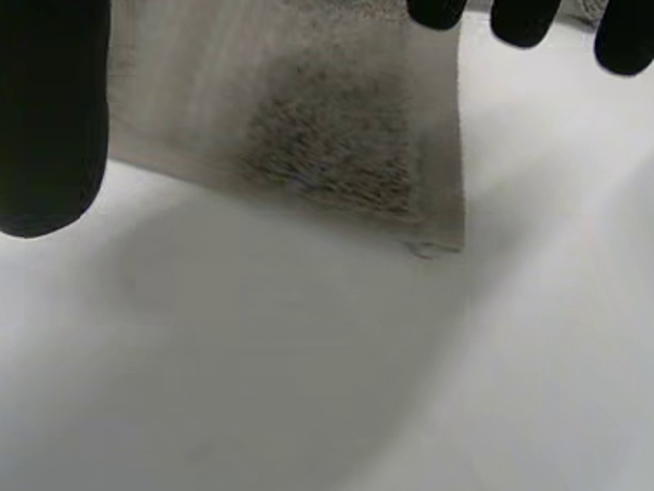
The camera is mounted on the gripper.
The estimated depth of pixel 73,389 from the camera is 138mm.
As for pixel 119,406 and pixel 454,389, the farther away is pixel 454,389.
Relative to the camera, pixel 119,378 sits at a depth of 143mm.
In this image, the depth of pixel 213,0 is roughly 205mm.
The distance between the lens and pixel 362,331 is 171mm.
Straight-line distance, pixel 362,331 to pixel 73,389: 67mm.
